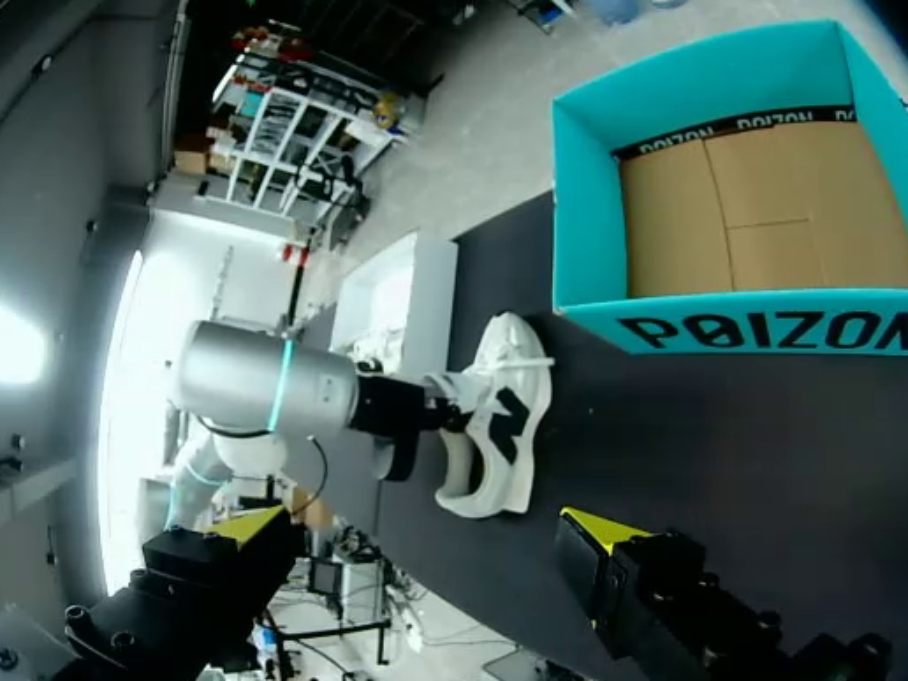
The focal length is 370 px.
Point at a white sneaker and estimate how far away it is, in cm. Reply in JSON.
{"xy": [504, 389], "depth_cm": 47.9}
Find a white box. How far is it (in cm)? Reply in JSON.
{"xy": [395, 301], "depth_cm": 89.4}
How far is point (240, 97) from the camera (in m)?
3.01
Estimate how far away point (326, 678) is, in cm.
267.8
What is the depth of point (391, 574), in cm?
204.6
